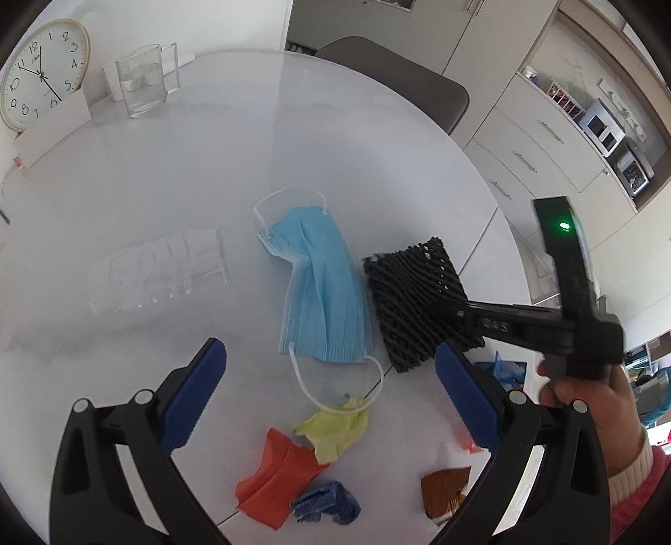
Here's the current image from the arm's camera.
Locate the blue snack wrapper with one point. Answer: x=506, y=370
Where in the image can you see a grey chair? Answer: x=399, y=82
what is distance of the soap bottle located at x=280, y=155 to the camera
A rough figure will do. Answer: no soap bottle in this image
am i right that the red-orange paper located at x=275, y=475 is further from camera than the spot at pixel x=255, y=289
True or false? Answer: false
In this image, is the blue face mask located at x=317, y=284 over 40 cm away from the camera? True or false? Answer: false
